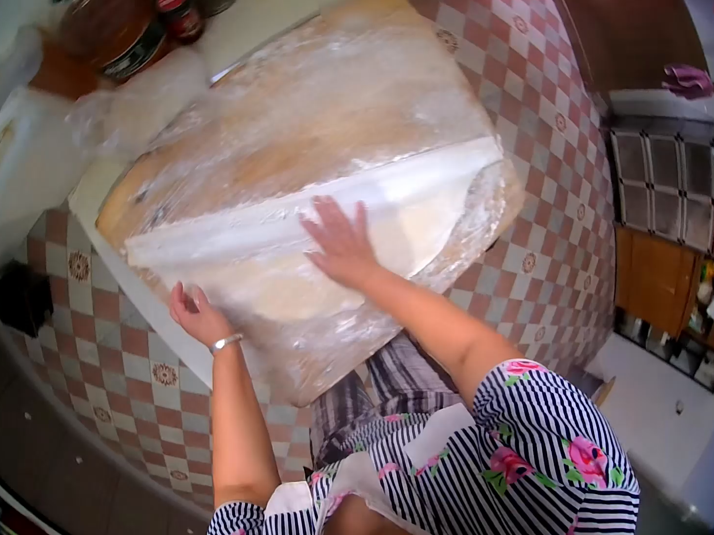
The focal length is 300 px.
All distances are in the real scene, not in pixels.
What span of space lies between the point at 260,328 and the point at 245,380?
148 millimetres

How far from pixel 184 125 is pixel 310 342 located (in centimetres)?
46.2

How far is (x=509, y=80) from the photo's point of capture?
1.152 m

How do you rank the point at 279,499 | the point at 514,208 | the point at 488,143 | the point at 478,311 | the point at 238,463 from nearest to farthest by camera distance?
1. the point at 279,499
2. the point at 238,463
3. the point at 488,143
4. the point at 514,208
5. the point at 478,311

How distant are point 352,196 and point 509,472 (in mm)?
448

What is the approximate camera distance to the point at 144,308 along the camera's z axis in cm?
48.1

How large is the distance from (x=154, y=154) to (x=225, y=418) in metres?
0.432

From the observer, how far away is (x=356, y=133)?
482 mm

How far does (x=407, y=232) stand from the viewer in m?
0.560

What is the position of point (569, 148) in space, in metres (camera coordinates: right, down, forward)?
(1.350, -0.726, 1.424)

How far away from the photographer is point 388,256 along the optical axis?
1.858 ft

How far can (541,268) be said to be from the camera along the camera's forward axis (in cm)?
157.1

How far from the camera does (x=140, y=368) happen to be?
101.8 cm

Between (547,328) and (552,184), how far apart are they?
101.1 centimetres

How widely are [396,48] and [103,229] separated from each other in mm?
650

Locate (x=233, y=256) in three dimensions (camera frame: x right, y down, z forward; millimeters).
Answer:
(-208, -18, 475)

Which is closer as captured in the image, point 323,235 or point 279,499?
point 279,499

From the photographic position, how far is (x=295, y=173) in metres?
0.470

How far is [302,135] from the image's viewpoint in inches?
17.96

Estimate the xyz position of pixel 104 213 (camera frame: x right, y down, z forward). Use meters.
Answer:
(-0.467, -0.094, 0.401)

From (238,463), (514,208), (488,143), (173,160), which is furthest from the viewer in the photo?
(514,208)

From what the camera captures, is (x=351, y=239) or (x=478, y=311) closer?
(x=351, y=239)
